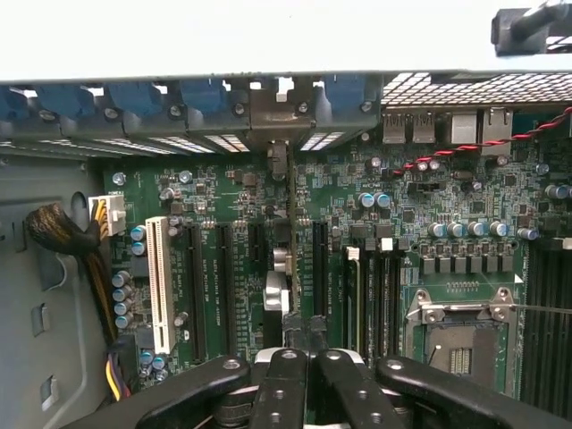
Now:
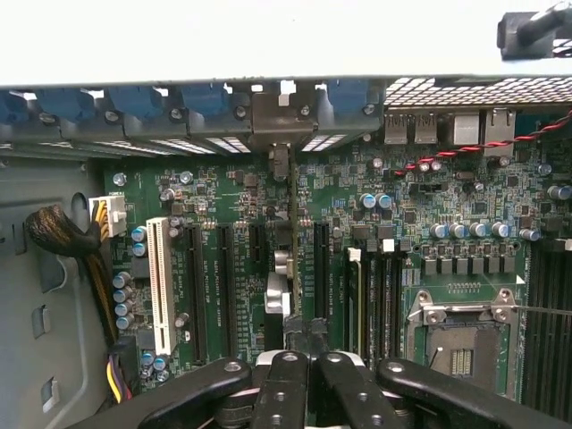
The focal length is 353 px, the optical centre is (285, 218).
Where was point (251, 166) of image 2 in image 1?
[250, 166]
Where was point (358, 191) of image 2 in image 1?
[357, 191]
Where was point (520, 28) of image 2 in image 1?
[514, 24]
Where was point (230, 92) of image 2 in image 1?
[228, 89]
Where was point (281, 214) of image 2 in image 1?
[280, 213]
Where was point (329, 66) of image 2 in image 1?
[326, 61]
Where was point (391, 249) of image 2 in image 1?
[390, 248]
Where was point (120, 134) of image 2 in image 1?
[119, 131]
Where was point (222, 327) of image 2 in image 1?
[221, 326]
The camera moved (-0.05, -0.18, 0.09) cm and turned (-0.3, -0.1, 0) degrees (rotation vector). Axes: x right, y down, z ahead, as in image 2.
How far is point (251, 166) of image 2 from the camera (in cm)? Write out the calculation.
Same point in image 1: (250, 166)
Lens distortion: small
Corrected for the turn = (250, 166) rotated by (0.3, 0.1, 0) degrees = (251, 164)
Parallax in y = 164 - 166 = -2 px, too small to triangulate
Estimated depth ≈ 22.1 cm
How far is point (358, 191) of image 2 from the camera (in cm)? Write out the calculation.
Same point in image 1: (357, 191)
Lens distortion: small
Corrected for the turn = (357, 191) rotated by (0.3, 0.1, 0) degrees = (358, 189)
Parallax in y = 189 - 191 = -2 px, too small to triangulate
Estimated depth ≈ 22.4 cm
